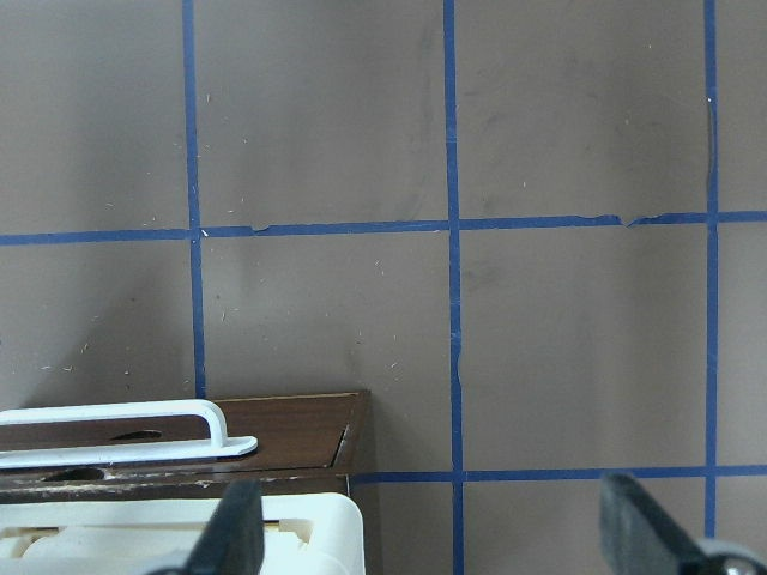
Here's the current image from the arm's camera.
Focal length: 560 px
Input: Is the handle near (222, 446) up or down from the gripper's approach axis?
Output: down
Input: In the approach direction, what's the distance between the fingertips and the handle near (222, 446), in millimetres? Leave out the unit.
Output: 218
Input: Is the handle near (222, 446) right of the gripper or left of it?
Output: left
